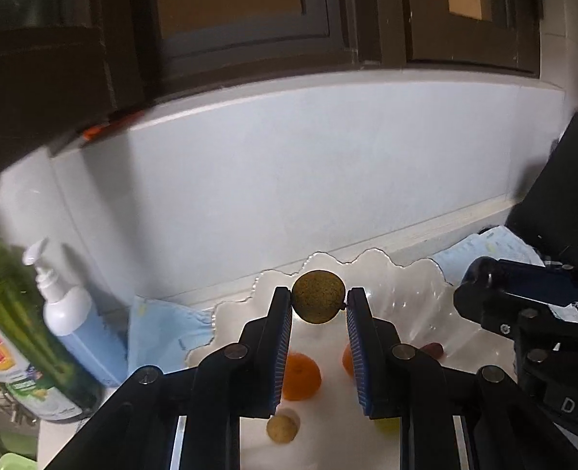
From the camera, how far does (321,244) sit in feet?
1.122

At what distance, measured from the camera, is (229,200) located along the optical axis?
11.15 inches

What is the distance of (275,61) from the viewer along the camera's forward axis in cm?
34.1

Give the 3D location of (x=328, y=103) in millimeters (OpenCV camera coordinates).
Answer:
(36, -124, 258)

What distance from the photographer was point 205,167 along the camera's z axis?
259 mm

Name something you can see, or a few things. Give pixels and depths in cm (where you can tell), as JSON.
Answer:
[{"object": "white pump bottle", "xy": [71, 317], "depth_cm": 22.0}, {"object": "green dish-soap bottle", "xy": [8, 327]}, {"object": "small round brown-green fruit", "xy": [319, 296], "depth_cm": 11.5}, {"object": "small tan fruit", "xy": [282, 427], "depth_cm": 21.3}, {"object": "white scalloped bowl", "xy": [400, 279], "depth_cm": 30.5}]

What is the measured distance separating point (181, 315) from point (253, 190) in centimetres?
16.1

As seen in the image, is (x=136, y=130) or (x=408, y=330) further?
(x=408, y=330)

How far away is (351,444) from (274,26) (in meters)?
0.483

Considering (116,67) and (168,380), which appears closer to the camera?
(168,380)

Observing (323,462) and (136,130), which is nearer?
(323,462)

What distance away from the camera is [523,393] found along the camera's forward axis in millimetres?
48

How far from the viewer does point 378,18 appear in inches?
11.06

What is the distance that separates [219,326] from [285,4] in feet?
1.343

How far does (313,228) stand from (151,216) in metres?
0.173

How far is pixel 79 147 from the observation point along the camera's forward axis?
0.701 feet

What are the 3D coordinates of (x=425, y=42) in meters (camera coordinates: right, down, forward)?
(0.175, -0.256, 0.303)

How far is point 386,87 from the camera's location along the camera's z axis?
262 mm
